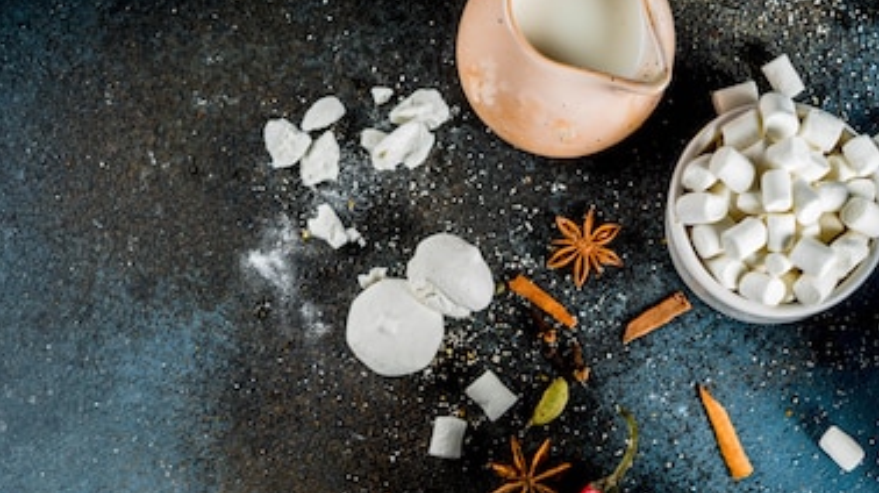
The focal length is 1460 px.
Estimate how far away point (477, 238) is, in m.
0.448
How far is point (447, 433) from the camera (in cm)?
44.7
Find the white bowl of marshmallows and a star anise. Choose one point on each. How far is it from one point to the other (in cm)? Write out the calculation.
White bowl of marshmallows: pixel (780, 203), depth ≈ 40.7 cm
Star anise: pixel (529, 480), depth ≈ 44.7 cm
Offset in the image plane ≈ 10.3 cm
Depth offset = 44.7 − 40.7 = 4.0 cm
Straight-line distance = √(offset in the image plane² + depth offset²) = √(10.3² + 4.0²) = 11.0 cm
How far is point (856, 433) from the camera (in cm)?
44.6
